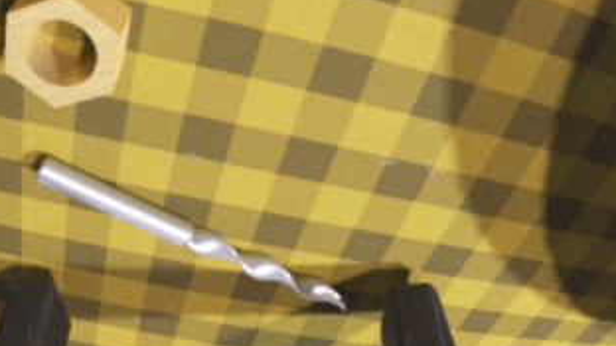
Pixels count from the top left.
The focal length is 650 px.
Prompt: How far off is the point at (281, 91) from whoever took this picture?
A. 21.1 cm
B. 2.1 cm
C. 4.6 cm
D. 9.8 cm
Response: D

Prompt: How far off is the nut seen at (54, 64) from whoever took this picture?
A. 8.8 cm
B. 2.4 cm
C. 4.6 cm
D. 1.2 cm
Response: A

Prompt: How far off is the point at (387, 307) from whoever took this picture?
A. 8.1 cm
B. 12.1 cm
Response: B

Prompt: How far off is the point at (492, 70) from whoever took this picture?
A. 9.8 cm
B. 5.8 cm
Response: A

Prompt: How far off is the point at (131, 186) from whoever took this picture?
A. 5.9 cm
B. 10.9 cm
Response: B

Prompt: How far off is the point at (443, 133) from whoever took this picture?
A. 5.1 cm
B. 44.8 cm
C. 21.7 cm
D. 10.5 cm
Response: D

